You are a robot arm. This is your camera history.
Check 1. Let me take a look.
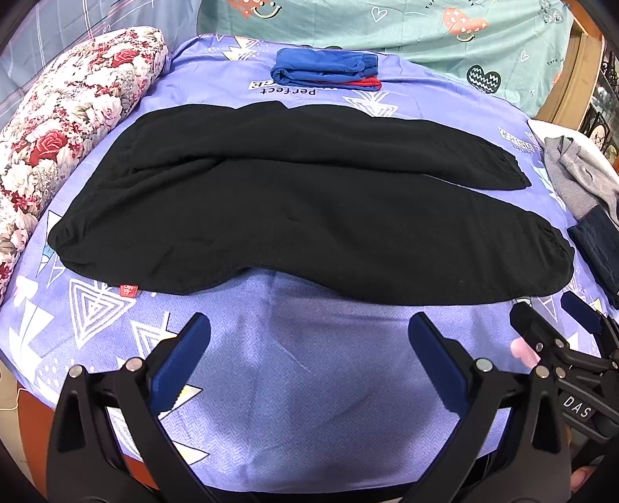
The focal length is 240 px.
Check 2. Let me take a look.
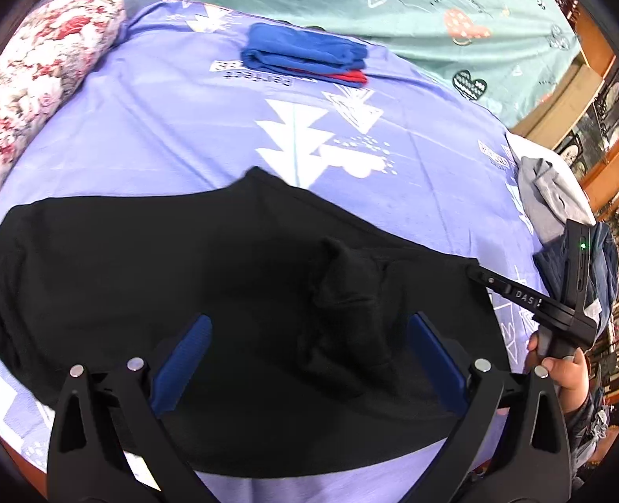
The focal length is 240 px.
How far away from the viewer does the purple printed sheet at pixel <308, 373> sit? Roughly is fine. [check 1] Close to 15 centimeters.
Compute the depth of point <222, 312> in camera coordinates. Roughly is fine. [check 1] Estimated at 17 centimeters.
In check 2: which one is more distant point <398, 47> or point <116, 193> Farther: point <398, 47>
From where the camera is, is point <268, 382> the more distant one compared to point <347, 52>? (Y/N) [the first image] N.
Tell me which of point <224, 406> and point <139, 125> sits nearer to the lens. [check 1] Going with point <224, 406>.
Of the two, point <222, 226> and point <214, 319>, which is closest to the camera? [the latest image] Point <214, 319> is closer to the camera.
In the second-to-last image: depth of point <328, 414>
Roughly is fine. Somewhere near 13 centimeters.
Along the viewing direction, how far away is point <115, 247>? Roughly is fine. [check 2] That's 15 centimeters.
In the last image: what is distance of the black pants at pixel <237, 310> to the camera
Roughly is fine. It's roughly 17 centimeters from the lens.
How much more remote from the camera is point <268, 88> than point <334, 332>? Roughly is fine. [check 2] 12 centimeters farther.
